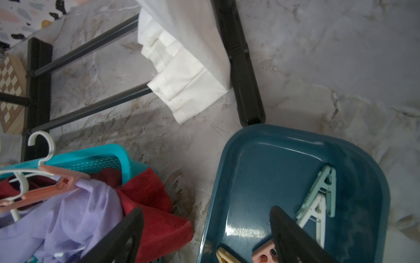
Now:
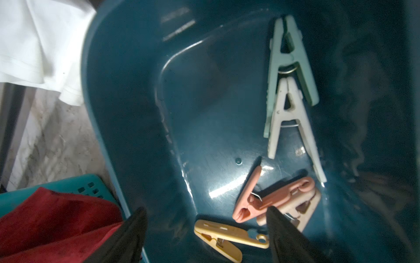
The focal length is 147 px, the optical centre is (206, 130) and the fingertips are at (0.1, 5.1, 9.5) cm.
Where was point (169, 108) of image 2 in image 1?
[241, 164]
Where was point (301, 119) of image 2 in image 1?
[322, 220]
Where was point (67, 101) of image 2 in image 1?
[176, 118]
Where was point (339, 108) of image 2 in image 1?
[344, 226]
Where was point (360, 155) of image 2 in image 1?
[346, 254]
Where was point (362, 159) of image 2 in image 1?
[347, 257]
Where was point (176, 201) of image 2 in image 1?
[216, 225]
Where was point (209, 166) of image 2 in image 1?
[249, 214]
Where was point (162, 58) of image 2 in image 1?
[256, 138]
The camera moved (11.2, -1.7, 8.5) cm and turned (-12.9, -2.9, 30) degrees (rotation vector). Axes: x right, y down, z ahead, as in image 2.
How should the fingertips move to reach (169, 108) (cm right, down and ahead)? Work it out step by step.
In image 1: (241, 164)
Lens distortion: small
Without the rotation = (241, 164) rotated by (12.9, 2.9, -30) degrees = (252, 108)
Shift in x = 252 - 169 = 83 px
Pixels from centre = 252 - 206 = 46 px
Depth = (focal length * move right - pixels from centre * move ahead) / shift = (147 * 11.2 - 46 * 8.5) / 83 = (1646.4 - 391) / 83 = 1255.4 / 83 = 15.1 cm
Right of the camera ≈ -3.9 cm
Down from the camera ≈ -2.1 cm
From the fingertips = (right, down, depth) - fingertips = (-3.9, -2.1, 15.1) - (0.1, 5.1, 9.5) = (-4.0, -7.2, 5.6) cm
Would the fingertips close on that exact spot? no
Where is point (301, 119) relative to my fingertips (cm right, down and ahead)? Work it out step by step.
In image 1: (322, 220)
Lens distortion: small, but non-square pixels can throw off triangulation
Depth ≈ 10.7 cm
Right of the camera = (x - centre x) * depth / focal length = (301 - 206) * 10.7 / 147 = 6.9 cm
Down from the camera = (y - centre y) * depth / focal length = (119 - 130) * 10.7 / 147 = -0.8 cm
From the fingertips = (right, down, depth) - fingertips = (6.9, -0.8, 10.7) - (0.1, 5.1, 9.5) = (6.8, -5.9, 1.2) cm
Would the fingertips close on that exact spot? no
